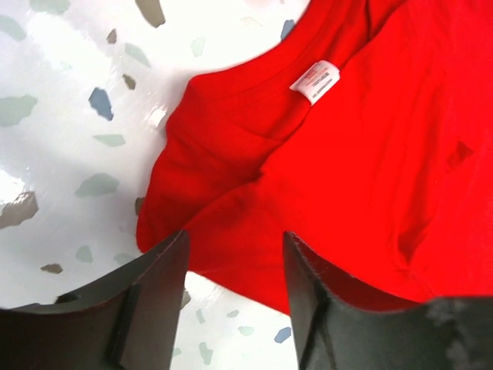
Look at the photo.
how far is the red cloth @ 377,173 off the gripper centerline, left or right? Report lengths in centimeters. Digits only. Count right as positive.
11.0
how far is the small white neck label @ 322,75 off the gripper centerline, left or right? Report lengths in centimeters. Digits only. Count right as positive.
5.2
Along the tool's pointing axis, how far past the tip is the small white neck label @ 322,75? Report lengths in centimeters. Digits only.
9.3
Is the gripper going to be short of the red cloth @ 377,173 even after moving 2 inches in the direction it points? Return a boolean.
true
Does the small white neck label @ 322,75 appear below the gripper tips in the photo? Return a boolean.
false
